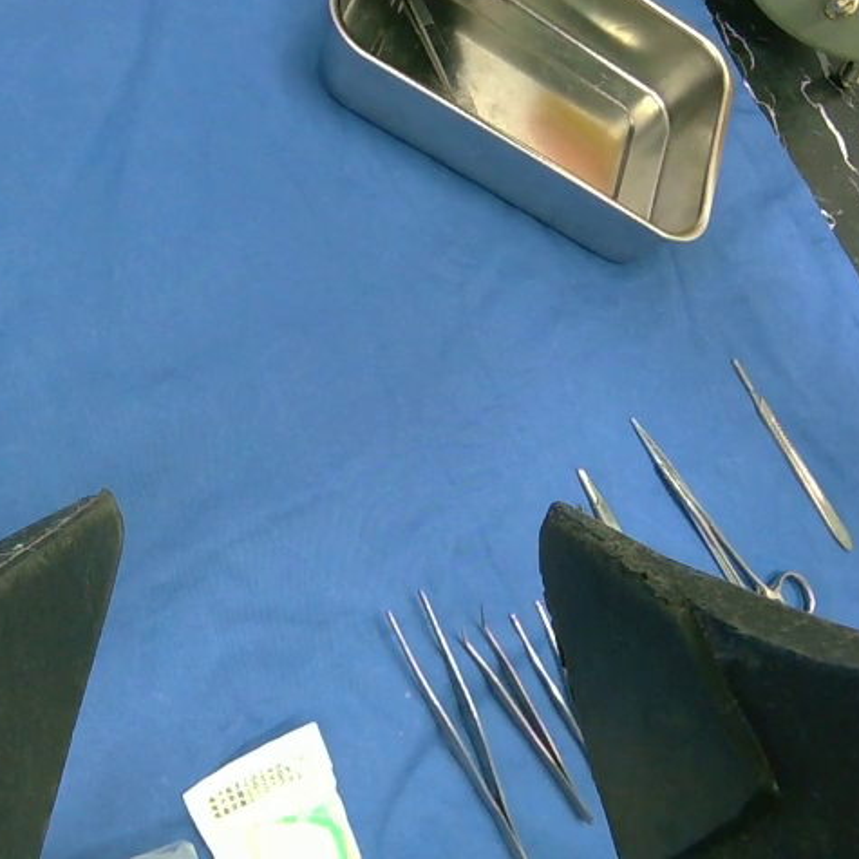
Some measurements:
the blue cloth @ [91, 245] camera range (centimeters): 31.8
the blue cloth @ [91, 245] horizontal offset from tool tip (centimeters): 10.9 left
